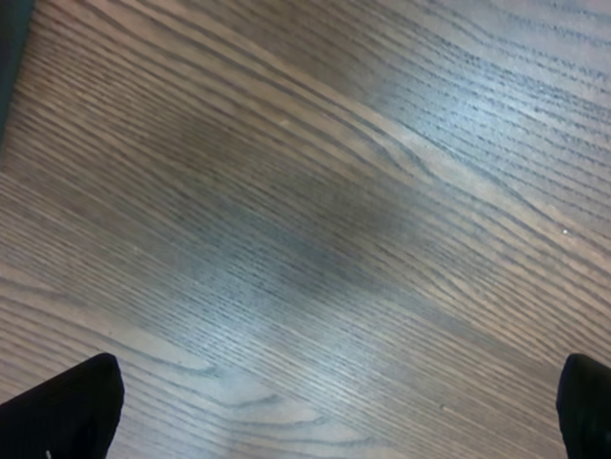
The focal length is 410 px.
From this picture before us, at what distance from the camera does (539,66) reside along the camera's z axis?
6.92 inches

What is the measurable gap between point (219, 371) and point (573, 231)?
8.02 inches

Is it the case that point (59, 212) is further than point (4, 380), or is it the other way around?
point (4, 380)

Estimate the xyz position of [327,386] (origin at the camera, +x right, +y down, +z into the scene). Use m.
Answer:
(0.013, 0.090, 0.236)

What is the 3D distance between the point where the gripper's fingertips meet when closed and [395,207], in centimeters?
12.1

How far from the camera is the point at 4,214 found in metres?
0.226

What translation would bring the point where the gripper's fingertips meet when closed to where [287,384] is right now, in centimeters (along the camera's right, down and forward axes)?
(-1.6, 5.5, 14.3)

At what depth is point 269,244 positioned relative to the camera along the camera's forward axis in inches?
8.43

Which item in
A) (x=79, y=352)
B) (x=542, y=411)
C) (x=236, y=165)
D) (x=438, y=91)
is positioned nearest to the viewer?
(x=438, y=91)

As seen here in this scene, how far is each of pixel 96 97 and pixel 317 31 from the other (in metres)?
0.109

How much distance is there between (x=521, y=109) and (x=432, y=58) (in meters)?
0.047

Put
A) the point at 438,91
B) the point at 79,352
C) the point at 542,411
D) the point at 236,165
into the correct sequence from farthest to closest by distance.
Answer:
the point at 79,352
the point at 542,411
the point at 236,165
the point at 438,91

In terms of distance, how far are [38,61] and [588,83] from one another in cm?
25.2

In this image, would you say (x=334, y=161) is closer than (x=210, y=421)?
Yes

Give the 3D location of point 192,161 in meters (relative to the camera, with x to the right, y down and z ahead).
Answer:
(-0.054, -0.033, 0.206)

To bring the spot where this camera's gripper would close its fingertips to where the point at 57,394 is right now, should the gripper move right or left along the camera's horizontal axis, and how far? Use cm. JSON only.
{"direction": "left", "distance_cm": 5.2}

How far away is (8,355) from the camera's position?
0.254 meters

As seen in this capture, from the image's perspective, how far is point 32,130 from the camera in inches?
8.30

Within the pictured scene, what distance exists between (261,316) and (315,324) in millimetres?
29

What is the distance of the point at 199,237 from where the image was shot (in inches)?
8.56

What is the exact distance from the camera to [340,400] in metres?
0.238

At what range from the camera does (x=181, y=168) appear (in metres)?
0.208

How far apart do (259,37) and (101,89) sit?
3.12 inches

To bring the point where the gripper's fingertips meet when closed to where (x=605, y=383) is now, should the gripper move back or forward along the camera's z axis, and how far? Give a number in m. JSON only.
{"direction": "back", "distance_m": 0.023}

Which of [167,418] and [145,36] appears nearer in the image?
[145,36]

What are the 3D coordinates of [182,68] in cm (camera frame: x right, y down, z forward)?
(-5.6, -7.4, 19.3)

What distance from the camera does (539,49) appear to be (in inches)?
6.84
